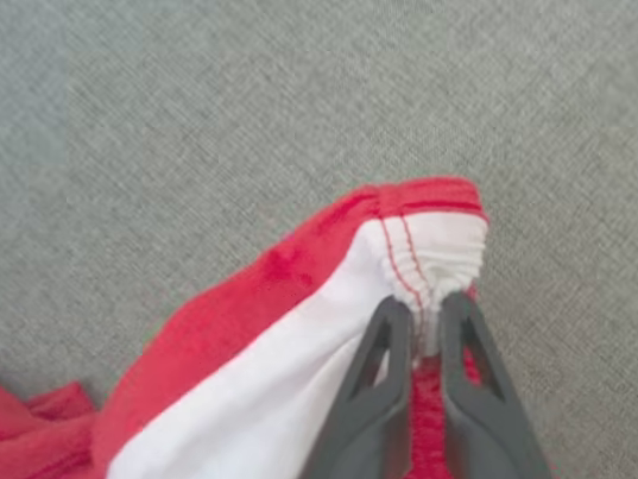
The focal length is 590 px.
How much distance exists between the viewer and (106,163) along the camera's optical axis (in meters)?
0.18

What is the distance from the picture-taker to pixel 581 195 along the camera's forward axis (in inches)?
6.36

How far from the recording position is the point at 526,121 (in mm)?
168

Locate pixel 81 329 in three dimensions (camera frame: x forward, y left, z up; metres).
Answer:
(0.179, 0.065, -0.025)

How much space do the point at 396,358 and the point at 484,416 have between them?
0.054 ft

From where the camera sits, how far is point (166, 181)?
0.592 feet

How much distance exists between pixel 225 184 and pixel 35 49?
0.239ft

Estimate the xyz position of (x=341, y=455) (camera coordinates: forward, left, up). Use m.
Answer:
(0.070, -0.003, -0.026)

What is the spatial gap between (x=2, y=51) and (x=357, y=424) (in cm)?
17.6

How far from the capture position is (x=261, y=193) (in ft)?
0.57

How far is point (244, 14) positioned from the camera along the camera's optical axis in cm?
18.5

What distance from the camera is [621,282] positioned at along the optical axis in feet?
0.51

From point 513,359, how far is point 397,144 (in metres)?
0.07

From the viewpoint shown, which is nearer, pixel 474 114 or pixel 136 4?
pixel 474 114

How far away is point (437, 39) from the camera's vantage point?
0.577 feet

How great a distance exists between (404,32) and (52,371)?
0.460 feet

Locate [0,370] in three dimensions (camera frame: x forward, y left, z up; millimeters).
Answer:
(183, 87, -37)

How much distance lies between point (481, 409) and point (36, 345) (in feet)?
0.48

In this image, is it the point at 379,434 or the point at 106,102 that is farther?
the point at 106,102

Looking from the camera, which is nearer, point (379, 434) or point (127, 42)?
point (379, 434)

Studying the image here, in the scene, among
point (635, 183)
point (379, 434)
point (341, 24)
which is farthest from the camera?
point (341, 24)

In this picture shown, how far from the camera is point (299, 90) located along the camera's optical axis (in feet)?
0.59

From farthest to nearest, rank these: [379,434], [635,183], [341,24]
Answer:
[341,24] > [635,183] > [379,434]
